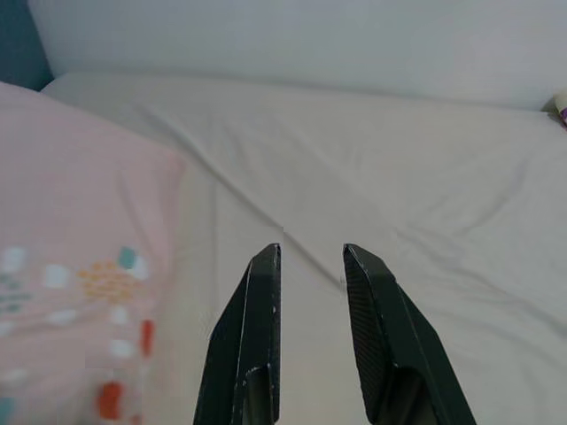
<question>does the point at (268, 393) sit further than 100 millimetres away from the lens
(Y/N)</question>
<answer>N</answer>
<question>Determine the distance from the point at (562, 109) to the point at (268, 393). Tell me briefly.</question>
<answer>The distance from the point at (562, 109) to the point at (268, 393) is 114.7 centimetres.</answer>
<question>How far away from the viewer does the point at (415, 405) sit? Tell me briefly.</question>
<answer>The depth of the point at (415, 405) is 6.8 centimetres.</answer>
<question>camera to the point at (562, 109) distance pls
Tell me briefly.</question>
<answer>In this image, the depth of the point at (562, 109) is roughly 91.6 centimetres.</answer>
